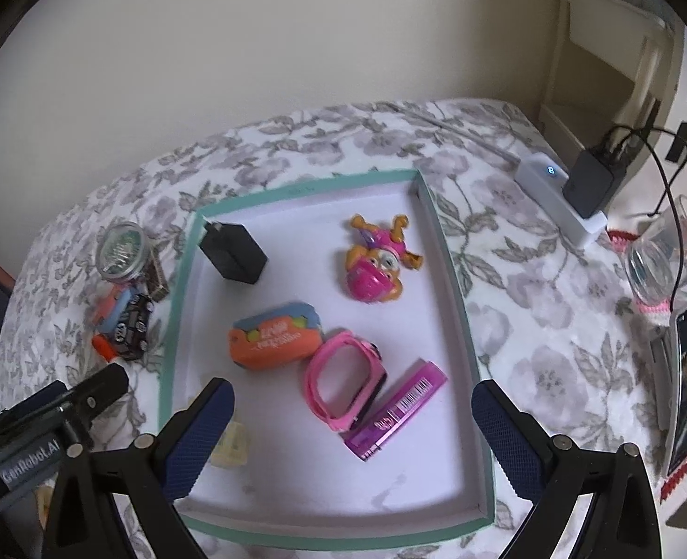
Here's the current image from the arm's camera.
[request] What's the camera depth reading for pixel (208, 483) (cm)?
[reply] 16.6 cm
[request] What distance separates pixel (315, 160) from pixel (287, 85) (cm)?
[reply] 18.1 cm
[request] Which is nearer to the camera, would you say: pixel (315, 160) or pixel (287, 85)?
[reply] Pixel (315, 160)
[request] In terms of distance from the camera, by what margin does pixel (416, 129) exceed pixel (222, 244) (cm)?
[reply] 12.7 cm
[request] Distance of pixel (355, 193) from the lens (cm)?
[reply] 27.6 cm
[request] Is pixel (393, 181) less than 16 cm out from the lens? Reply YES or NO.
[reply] NO
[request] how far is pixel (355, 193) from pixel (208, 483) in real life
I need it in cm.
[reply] 29.3 cm
